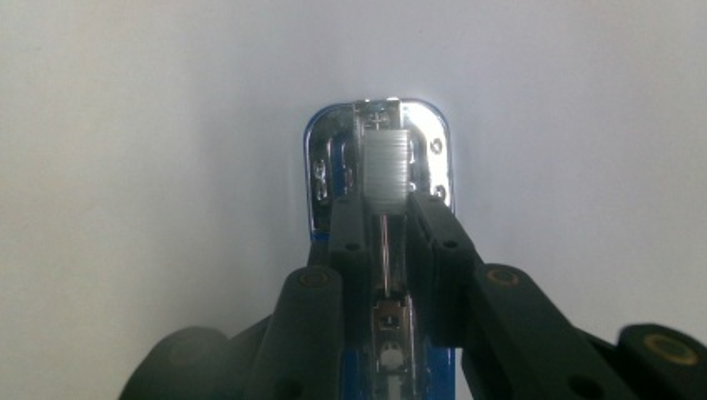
1. Give the depth of the spot at pixel (210, 220) relative to the camera.
0.153 meters
2. Need depth of the stapler near (329, 167) from the camera.
0.132 meters
3. Give the depth of the spot at pixel (556, 229) relative to the camera.
0.145 meters
4. distance from camera to the spot at pixel (244, 154)?
0.151 meters
5. Check whether the distance from the camera to the spot at pixel (456, 202) exceeds 0.3 meters. Return a boolean.
False
